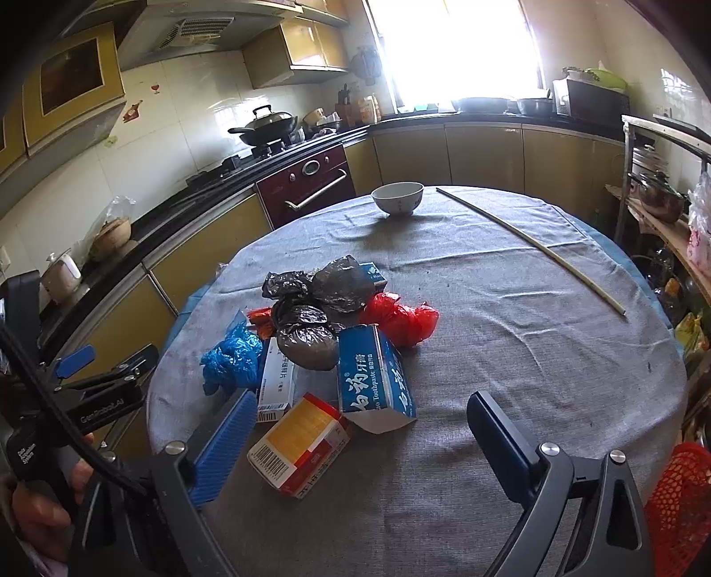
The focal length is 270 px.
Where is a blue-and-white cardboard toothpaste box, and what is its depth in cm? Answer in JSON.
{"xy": [373, 391], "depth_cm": 20.5}
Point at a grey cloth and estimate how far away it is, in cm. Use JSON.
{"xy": [413, 499], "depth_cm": 17.6}
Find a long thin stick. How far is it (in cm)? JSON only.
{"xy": [566, 265], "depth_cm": 32.4}
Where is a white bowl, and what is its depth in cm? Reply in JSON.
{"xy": [405, 201], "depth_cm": 51.7}
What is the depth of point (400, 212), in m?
0.550
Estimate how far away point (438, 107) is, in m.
1.432
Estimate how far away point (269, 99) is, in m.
1.270
